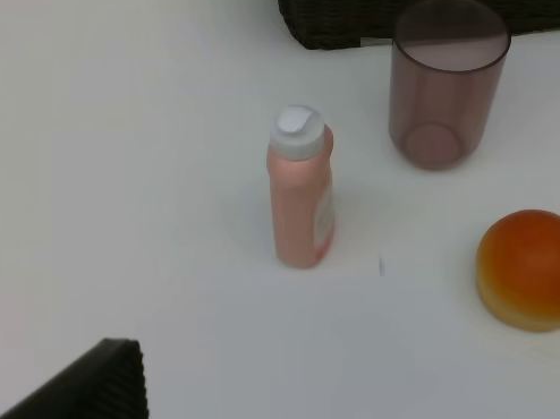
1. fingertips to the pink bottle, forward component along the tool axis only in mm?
approx. 221 millimeters
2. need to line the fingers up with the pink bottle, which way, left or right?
left
